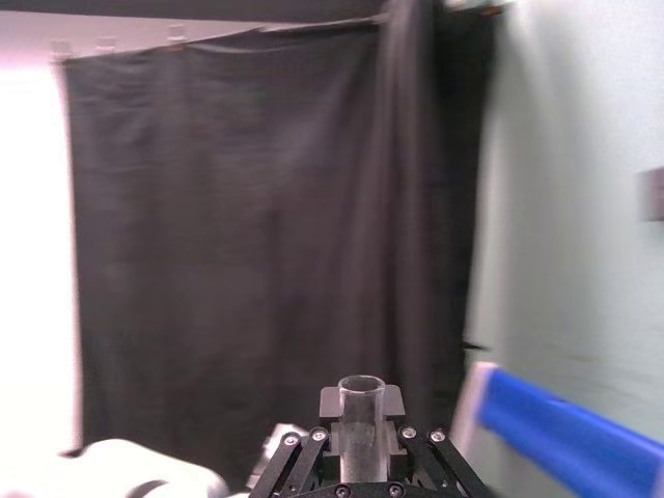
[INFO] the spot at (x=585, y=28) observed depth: 88.0 centimetres.
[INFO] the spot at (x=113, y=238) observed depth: 129.3 centimetres.
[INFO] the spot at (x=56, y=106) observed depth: 132.8 centimetres.
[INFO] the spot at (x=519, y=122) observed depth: 111.8 centimetres.
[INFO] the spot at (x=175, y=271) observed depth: 127.8 centimetres.
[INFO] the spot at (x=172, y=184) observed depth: 128.3 centimetres.
